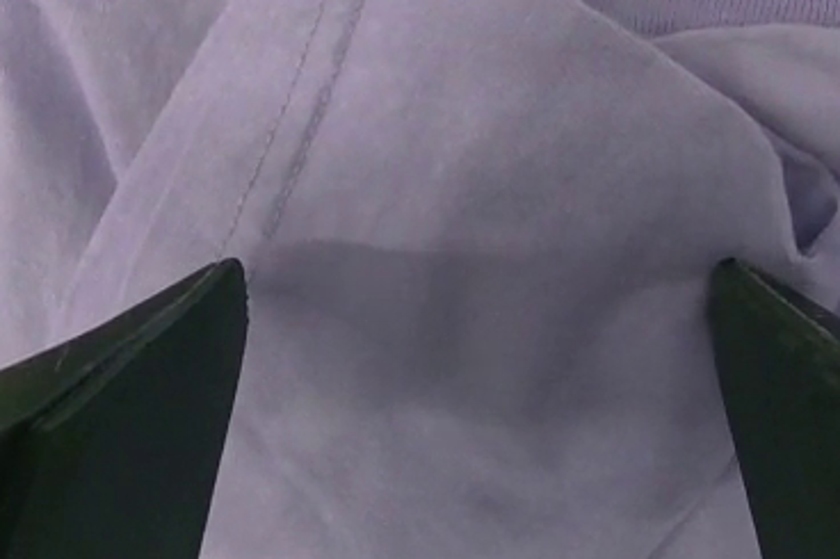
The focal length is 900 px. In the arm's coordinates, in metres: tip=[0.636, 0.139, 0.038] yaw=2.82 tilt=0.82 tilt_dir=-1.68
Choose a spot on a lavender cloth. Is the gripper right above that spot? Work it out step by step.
Lavender cloth: pixel (478, 151)
Spot straight below the gripper: (475, 279)
Gap right in the image ≈ 0.002 m
Gap up in the image ≈ 0.022 m
Image right, in the arm's axes = (cos(yaw), sin(yaw)) = (cos(2.82), sin(2.82)) = (-0.949, 0.316)
Image up, in the arm's axes = (-sin(yaw), cos(yaw)) = (-0.316, -0.949)
Move = gap right × image right + gap up × image up = 0.002 × (-0.949, 0.316) + 0.022 × (-0.316, -0.949) = (-0.009, -0.020) m
New position = tip + move = (0.636, 0.139) + (-0.009, -0.020) = (0.627, 0.119) m
Length of the move = √((-0.009)² + (-0.020)²) = 0.022 m
Lined up (within 0.02 m)? 0.022 ≥ 0.02, so no
